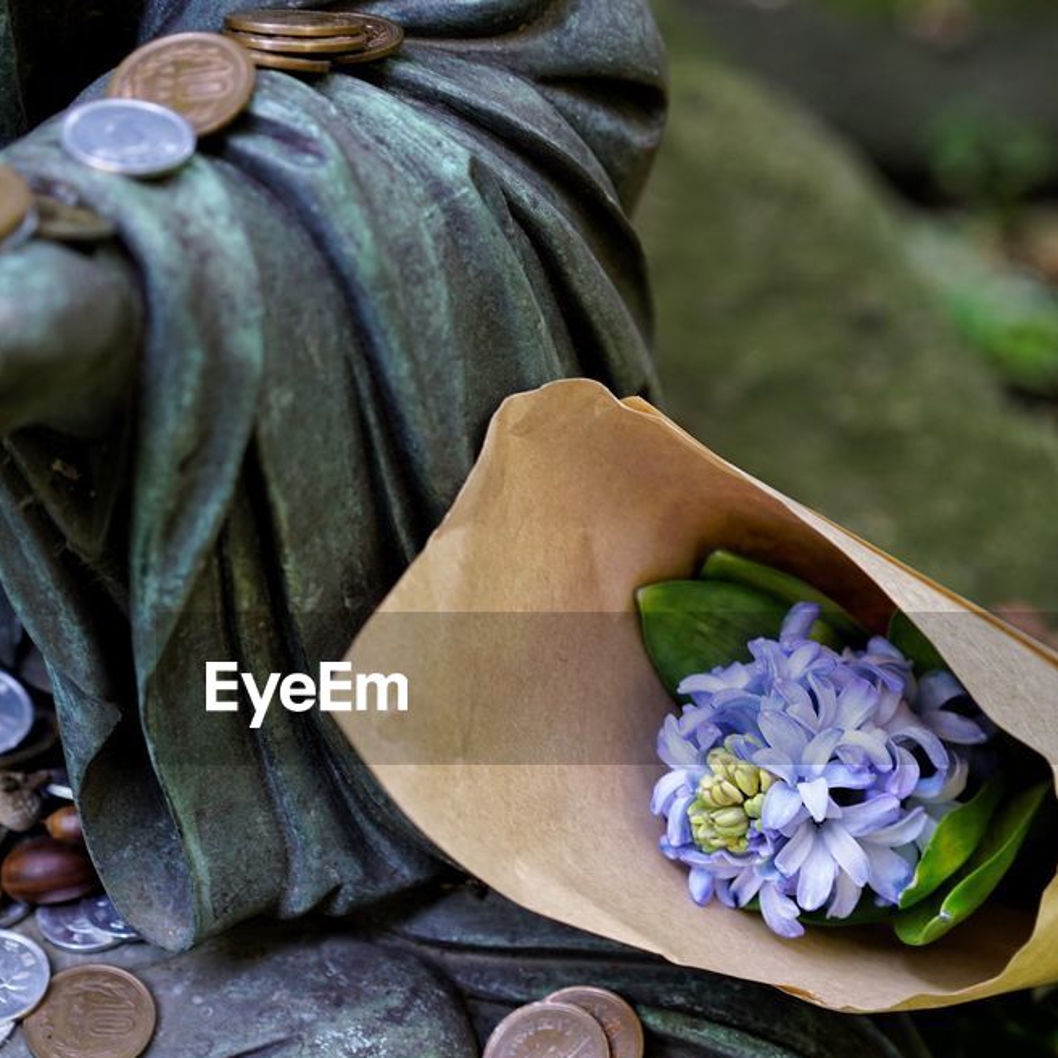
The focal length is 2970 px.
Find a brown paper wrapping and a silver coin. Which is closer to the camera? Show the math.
Brown paper wrapping: at (607, 704), depth ≈ 51.1 cm
Silver coin: at (128, 137), depth ≈ 44.5 cm
Compare the depths: 44.5 < 51.1
Closer: silver coin
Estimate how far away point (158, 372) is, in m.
0.437
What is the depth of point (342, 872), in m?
0.512
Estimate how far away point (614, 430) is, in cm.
48.9
